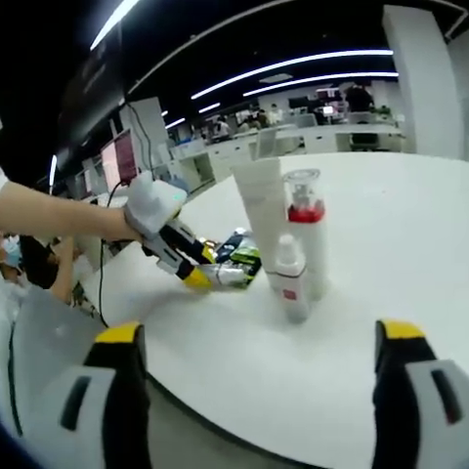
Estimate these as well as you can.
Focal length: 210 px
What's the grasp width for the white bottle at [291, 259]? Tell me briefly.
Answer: Measured across, the white bottle at [291, 259] comes to 3 centimetres.
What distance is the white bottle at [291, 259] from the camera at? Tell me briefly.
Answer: The white bottle at [291, 259] sits 20 centimetres from the camera.
